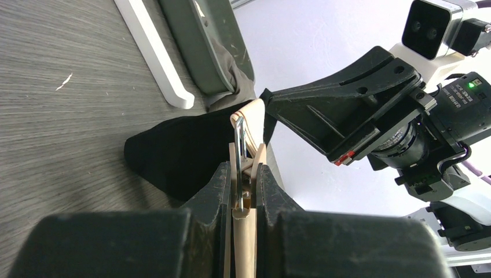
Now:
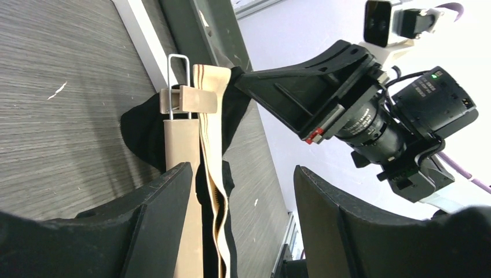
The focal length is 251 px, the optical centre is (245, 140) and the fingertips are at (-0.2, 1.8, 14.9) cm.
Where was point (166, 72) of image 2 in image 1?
[165, 64]
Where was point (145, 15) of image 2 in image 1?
[143, 9]
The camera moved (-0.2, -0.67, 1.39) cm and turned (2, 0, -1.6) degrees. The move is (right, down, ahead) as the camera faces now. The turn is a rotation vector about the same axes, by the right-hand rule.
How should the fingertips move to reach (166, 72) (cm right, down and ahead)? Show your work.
In image 1: (165, 64)
Lens distortion: small
With the camera's turn undone = (165, 64) rotated by (-2, 0, 1.6) degrees = (168, 71)
Parallax in x = 168 - 166 = 2 px, too small to triangulate
Depth ≈ 32.3 cm
Right of the camera = (x - centre x) * depth / focal length = (166 - 245) * 32.3 / 251 = -10.2 cm
Down from the camera = (y - centre y) * depth / focal length = (72 - 140) * 32.3 / 251 = -8.8 cm
Offset = (right, down, depth) - fingertips = (-10.2, -8.8, 32.3) - (-0.2, 1.8, 14.9) = (-10.0, -10.6, 17.4) cm
Between the fingers? no
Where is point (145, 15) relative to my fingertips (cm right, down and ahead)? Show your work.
In image 1: (143, 9)
Lens distortion: small
With the camera's turn undone = (143, 9) rotated by (-2, 0, 1.6) degrees = (148, 17)
Parallax in x = 148 - 145 = 3 px, too small to triangulate
Depth ≈ 30.9 cm
Right of the camera = (x - centre x) * depth / focal length = (145 - 245) * 30.9 / 251 = -12.3 cm
Down from the camera = (y - centre y) * depth / focal length = (15 - 140) * 30.9 / 251 = -15.4 cm
Offset = (right, down, depth) - fingertips = (-12.3, -15.4, 30.9) - (-0.2, 1.8, 14.9) = (-12.1, -17.2, 16.0) cm
Between the fingers? no
